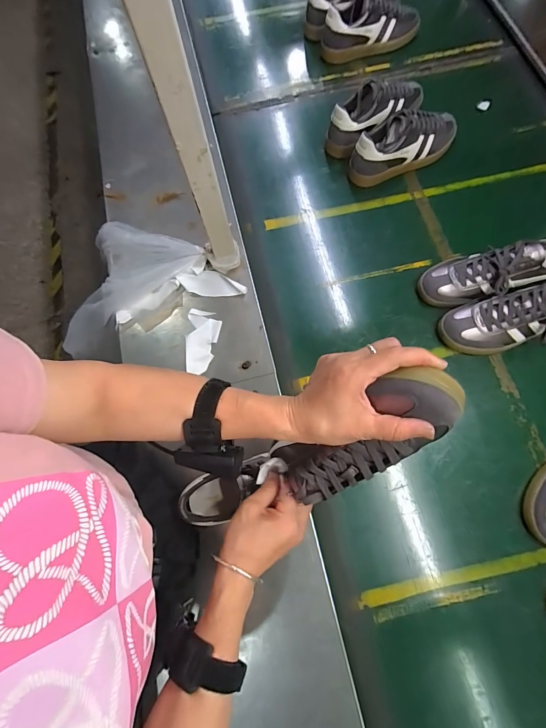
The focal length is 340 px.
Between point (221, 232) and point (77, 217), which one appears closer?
point (221, 232)

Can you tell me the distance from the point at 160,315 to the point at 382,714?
2.339 ft

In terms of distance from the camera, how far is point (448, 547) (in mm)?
528

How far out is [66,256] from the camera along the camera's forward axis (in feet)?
5.301

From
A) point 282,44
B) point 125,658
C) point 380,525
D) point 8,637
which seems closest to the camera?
point 8,637

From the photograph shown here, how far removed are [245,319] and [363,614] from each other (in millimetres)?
512

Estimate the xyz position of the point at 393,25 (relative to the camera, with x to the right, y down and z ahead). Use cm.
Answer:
(30.3, -85.0, 84.2)

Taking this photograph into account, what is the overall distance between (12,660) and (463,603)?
573mm

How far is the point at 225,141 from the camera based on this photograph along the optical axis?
2.696 feet

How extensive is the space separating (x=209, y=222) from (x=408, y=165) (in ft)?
1.630

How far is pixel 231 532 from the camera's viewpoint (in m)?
0.345

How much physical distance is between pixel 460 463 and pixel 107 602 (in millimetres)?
542

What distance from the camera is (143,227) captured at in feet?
2.293

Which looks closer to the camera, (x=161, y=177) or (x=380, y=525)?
(x=380, y=525)

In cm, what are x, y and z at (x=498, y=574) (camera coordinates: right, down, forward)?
(34.7, 32.3, 51.5)

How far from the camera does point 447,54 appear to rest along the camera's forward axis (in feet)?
2.831

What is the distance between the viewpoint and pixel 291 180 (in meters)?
0.758

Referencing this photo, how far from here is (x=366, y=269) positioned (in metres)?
0.687

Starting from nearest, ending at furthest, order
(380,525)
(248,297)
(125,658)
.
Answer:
(125,658)
(380,525)
(248,297)

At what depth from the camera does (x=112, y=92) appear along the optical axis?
39.60 inches

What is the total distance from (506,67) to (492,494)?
101.4 cm

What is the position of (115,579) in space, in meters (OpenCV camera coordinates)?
(-0.118, 0.161, 0.252)
